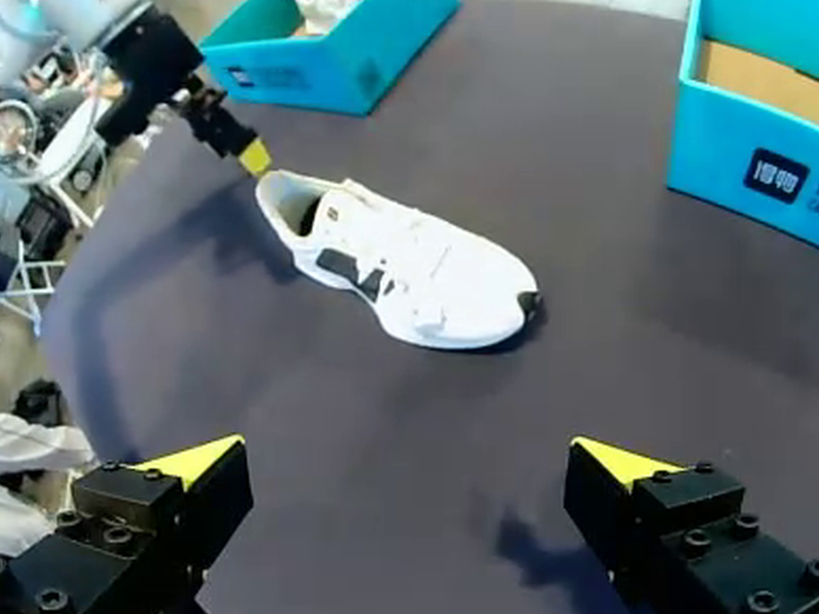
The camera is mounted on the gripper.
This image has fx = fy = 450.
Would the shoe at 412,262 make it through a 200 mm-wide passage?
yep

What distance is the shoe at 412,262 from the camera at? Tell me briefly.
It's roughly 381 mm from the lens.

